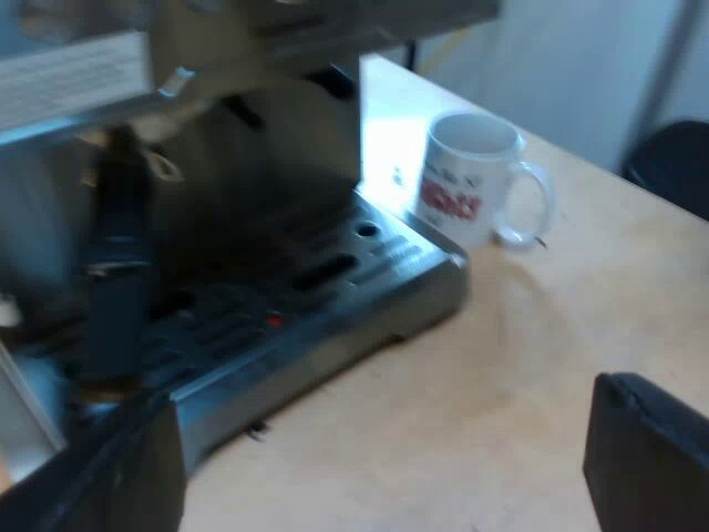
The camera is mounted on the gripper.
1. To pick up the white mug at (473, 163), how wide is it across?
11.0 cm
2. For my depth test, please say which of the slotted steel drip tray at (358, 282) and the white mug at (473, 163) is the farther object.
the white mug
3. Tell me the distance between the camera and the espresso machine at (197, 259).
46.2 cm
